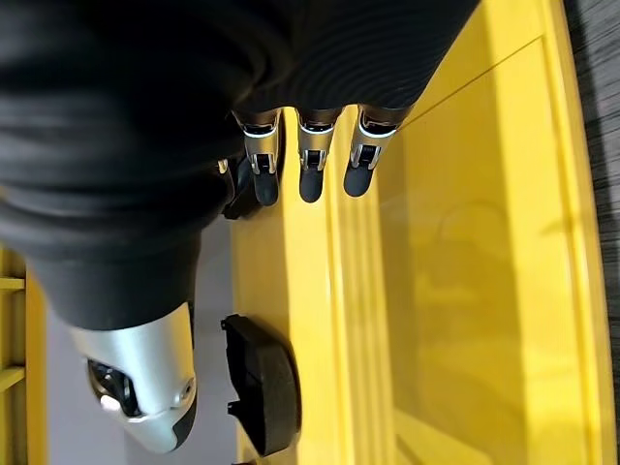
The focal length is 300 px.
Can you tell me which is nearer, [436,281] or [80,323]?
[80,323]

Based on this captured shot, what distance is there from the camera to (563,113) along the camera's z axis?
30.8cm

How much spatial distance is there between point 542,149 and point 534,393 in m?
0.266

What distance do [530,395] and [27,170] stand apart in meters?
0.458

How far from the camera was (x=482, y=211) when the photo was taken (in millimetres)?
390

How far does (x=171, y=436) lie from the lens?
0.088m

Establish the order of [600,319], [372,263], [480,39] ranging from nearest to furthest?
1. [372,263]
2. [600,319]
3. [480,39]

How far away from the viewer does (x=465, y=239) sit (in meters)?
0.414

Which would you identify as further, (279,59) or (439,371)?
(439,371)

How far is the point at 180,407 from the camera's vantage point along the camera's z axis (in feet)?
0.278

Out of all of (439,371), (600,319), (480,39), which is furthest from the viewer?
(439,371)

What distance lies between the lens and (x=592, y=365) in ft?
0.956

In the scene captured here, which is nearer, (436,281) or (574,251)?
(574,251)

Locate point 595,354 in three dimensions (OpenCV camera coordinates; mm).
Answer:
(288, 103, 291)

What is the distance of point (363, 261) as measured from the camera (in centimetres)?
20.8

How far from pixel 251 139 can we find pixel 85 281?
10.0 centimetres

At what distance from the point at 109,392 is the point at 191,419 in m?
0.029

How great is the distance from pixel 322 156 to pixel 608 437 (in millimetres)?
390

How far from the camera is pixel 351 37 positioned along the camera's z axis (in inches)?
2.45

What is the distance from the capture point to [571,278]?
306mm

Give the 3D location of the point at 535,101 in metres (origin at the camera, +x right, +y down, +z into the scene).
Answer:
(0.260, -0.158, 0.331)

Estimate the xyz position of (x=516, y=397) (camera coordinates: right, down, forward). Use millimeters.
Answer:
(256, 174, 354)

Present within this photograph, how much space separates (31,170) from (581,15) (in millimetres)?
607
